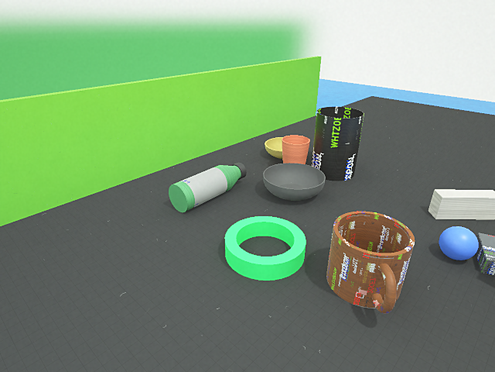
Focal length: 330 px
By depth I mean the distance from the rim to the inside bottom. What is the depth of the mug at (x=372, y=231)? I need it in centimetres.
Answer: 6.8
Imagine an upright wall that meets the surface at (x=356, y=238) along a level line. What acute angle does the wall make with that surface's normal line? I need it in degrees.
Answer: 90
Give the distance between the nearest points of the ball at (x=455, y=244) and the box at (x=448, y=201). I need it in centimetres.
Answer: 7.0
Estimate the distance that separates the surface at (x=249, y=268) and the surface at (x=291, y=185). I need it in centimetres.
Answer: 25.3
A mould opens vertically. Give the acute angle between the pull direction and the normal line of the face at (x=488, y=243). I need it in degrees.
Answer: 0
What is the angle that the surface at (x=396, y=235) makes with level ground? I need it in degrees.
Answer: 90
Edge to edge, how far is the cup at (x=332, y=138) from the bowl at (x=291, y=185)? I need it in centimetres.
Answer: 3.3
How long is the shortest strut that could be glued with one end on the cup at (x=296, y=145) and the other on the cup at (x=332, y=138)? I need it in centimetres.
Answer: 0.9
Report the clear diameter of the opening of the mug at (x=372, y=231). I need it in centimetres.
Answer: 7.5
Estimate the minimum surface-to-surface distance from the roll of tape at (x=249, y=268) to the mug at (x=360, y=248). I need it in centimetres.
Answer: 3.2
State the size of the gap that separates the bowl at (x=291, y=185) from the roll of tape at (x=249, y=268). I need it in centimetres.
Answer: 7.1
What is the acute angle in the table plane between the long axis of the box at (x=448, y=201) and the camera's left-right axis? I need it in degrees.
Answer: 1
